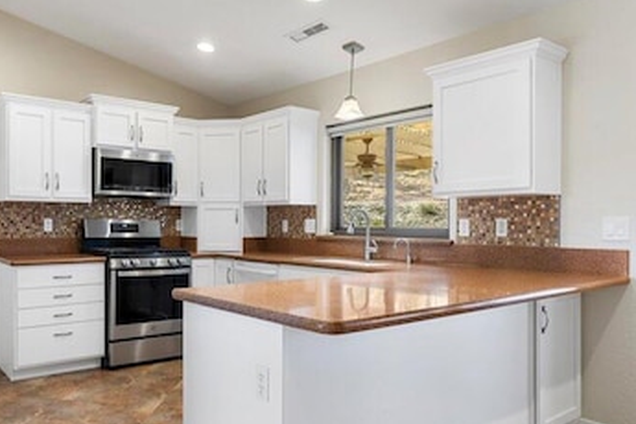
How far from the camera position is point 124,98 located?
4.76m

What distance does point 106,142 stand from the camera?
4302mm

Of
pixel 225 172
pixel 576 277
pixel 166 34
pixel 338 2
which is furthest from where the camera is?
pixel 225 172

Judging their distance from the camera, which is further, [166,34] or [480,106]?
[166,34]

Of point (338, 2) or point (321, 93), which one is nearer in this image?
point (338, 2)

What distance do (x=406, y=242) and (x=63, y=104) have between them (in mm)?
2917

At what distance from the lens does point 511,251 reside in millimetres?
3559

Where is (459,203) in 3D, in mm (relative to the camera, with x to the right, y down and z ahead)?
(921, -45, 3831)

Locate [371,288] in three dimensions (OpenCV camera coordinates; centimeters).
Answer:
(21, 33, 233)

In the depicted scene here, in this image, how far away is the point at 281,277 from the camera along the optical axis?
4.20m

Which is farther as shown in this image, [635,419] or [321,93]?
[321,93]

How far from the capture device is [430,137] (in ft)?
14.1

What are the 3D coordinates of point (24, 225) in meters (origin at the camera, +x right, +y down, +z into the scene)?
(-2.50, 0.12, 4.19)

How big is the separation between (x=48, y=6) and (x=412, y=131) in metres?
3.05

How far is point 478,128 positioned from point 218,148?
2548mm

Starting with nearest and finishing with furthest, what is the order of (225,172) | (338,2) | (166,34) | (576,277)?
1. (576,277)
2. (338,2)
3. (166,34)
4. (225,172)

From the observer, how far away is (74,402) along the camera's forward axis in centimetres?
325

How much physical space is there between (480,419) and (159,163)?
334 centimetres

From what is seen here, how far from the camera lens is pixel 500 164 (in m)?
3.26

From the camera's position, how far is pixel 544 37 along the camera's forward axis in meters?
3.47

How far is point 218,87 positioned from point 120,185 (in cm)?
154

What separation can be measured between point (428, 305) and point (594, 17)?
7.49ft

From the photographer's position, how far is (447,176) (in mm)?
3492
